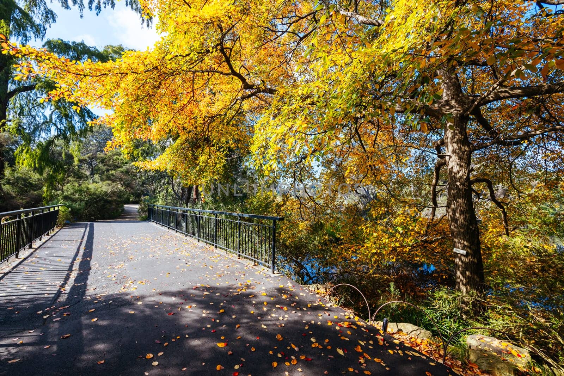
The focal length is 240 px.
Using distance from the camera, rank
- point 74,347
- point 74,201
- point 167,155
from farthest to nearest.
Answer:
point 74,201 > point 167,155 > point 74,347

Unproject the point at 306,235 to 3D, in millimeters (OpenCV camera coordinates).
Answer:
(813, 1546, 7902)

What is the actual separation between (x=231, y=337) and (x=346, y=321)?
1.49 m

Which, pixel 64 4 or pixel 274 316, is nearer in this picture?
pixel 274 316

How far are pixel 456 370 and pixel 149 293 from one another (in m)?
4.08

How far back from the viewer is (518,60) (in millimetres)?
4172

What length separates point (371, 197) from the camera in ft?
33.6

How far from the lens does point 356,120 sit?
4.05 meters

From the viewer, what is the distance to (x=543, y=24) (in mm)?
4152

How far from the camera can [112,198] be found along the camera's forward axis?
19.8 meters

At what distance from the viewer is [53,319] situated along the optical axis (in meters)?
2.91

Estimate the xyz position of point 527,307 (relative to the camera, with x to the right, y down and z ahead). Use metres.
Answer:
(3.61, 1.76, 3.55)

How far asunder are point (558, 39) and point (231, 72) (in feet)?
19.7

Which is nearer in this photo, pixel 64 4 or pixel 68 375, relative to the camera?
pixel 68 375

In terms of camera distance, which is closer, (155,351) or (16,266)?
(155,351)

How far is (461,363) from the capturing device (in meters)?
2.66

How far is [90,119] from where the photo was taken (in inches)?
584

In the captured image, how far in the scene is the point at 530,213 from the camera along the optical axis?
6371mm

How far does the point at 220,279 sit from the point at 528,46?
526cm

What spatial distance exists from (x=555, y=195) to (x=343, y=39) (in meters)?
7.16

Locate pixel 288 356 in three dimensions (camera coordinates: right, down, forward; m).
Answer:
(0.06, 1.69, 2.42)

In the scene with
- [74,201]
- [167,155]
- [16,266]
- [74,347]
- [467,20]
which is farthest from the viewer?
[74,201]

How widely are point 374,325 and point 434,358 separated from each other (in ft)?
2.49
